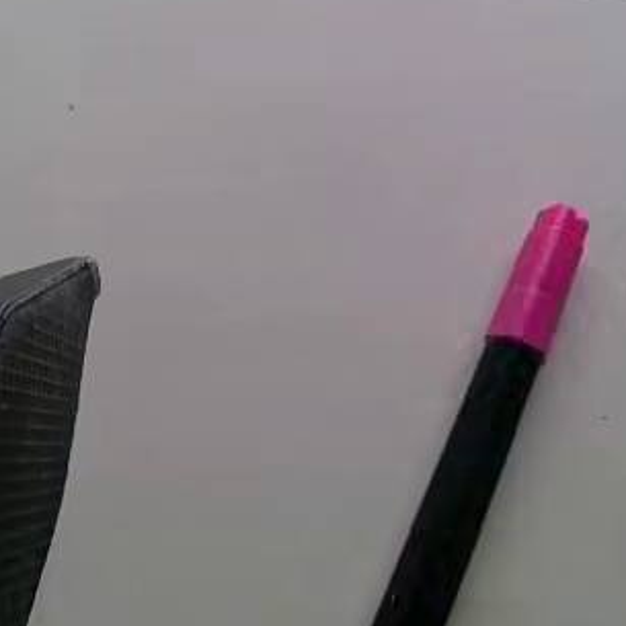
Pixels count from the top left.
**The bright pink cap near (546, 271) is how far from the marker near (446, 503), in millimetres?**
52 mm.

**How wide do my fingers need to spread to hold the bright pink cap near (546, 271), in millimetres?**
12 mm.

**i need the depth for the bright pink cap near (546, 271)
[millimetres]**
166 mm.

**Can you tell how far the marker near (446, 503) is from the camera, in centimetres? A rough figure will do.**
15 cm.

